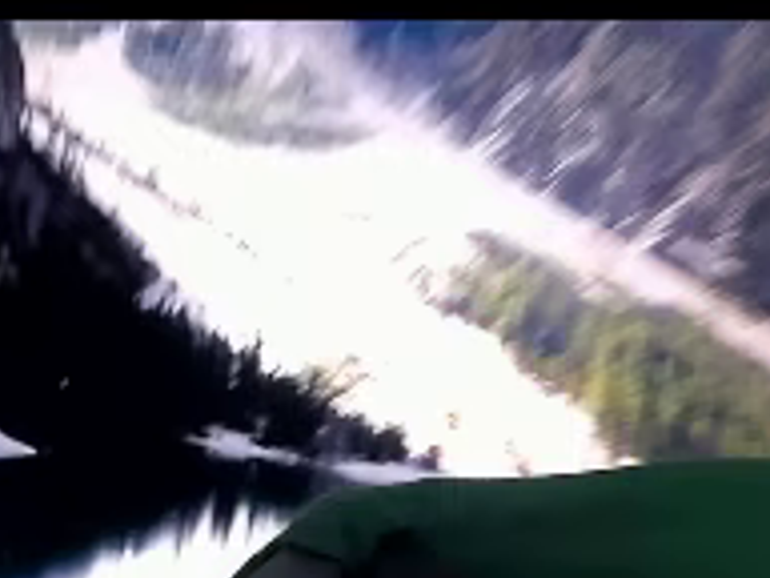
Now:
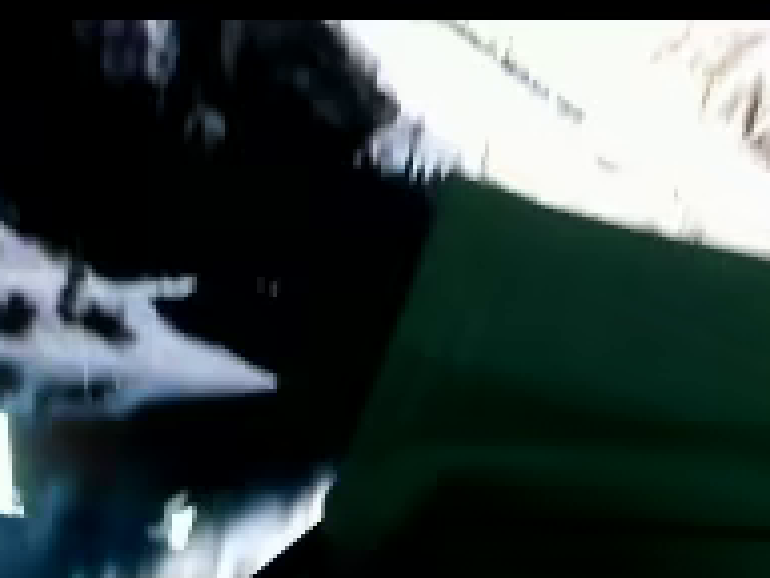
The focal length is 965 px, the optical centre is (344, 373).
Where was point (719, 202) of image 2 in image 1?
[405, 398]
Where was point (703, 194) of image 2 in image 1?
[394, 393]
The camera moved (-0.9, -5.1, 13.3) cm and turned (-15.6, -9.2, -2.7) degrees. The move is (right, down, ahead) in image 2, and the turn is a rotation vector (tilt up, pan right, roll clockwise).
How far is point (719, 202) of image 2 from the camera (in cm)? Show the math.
Match in image 1: (405, 398)
Lens distortion: small
Corrected for the turn = (405, 398) rotated by (15.6, 9.2, 2.7) degrees = (574, 134)
Parallax in x = 574 - 719 = -145 px
Pixels from centre = 574 - 344 = 230 px
Depth = (focal length · move right - pixels from centre · move ahead) / parallax = (965 · (-0.9) - 230 · 13.3) / (-145) = (-868.5 - 3059) / (-145) = -3927.5 / (-145) = 27.1 cm
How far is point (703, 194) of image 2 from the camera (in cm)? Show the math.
Match in image 1: (394, 393)
Lens distortion: small
Corrected for the turn = (394, 393) rotated by (15.6, 9.2, 2.7) degrees = (563, 128)
Parallax in x = 563 - 703 = -140 px
Pixels from centre = 563 - 344 = 219 px
Depth = (focal length · move right - pixels from centre · move ahead) / parallax = (965 · (-0.9) - 219 · 13.3) / (-140) = (-868.5 - 2912.7) / (-140) = -3781.2 / (-140) = 27.0 cm
